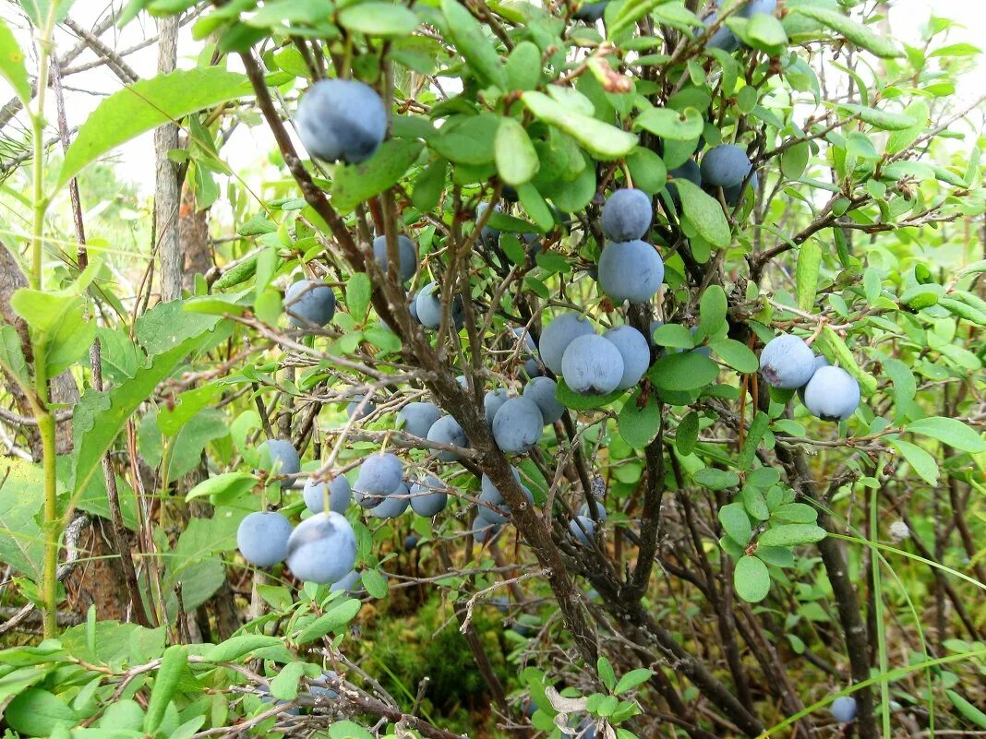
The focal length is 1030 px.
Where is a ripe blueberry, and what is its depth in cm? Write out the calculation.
Pixel: (342, 120)
Edge pixels: (298, 111), (386, 130)
Span in pixels = √((386 − 298)² + (130 − 111)²) = 90 px
Real span ≈ 1.0 cm
Distance = focal length × real span / span in pixels = 1030 × 1.0 / 90 = 11.4 cm
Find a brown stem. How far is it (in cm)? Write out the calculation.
Pixel: (438, 377)
Edge pixels: (241, 57), (595, 653)
Span in pixels = √((595 − 241)² + (653 − 57)²) = 693 px
Real span ≈ 10.7 cm
Distance = focal length × real span / span in pixels = 1030 × 10.7 / 693 = 15.9 cm
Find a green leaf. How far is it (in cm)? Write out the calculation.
Pixel: (149, 111)
Edge pixels: (66, 152), (242, 75)
Span in pixels = √((242 − 66)² + (152 − 75)²) = 192 px
Real span ≈ 2.9 cm
Distance = focal length × real span / span in pixels = 1030 × 2.9 / 192 = 15.6 cm
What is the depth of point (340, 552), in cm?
13.6
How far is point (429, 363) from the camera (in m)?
0.150
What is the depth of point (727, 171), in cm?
16.7
